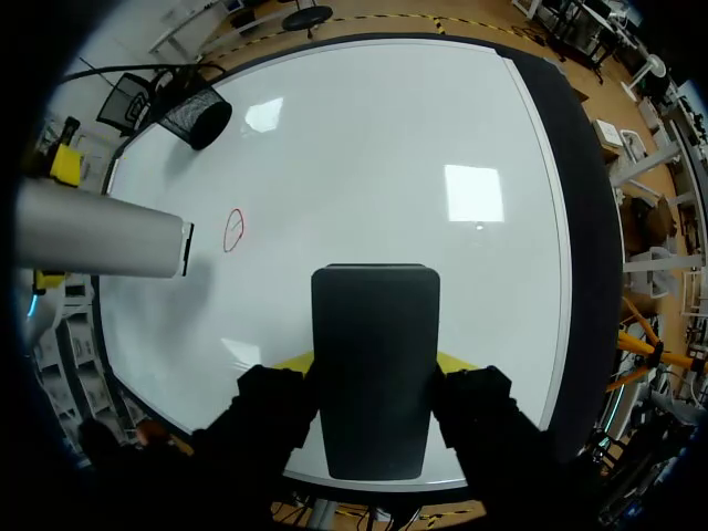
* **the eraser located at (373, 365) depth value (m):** 0.087
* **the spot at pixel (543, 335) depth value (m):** 0.175
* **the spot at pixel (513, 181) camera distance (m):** 0.186
